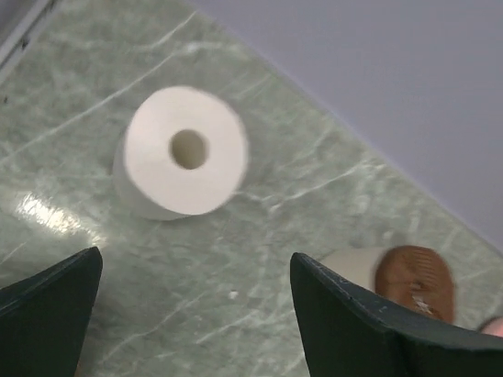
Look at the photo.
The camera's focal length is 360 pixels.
<question>When passing the roll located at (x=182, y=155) over to the brown lid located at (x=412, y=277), does the object travel leftward in the photo?</question>
<answer>No.</answer>
<question>Which direction, left or right as seen by the camera, moves the brown lid horizontally farther from the roll?</question>
<answer>Right.</answer>
<question>If detections are sorted by top-left-origin y in descending order, which comes first, the roll or the brown lid?</question>
<answer>The brown lid.</answer>
<question>If y grows downward from the top of the photo, does the brown lid have a bigger y than the roll?</question>
<answer>Yes.</answer>
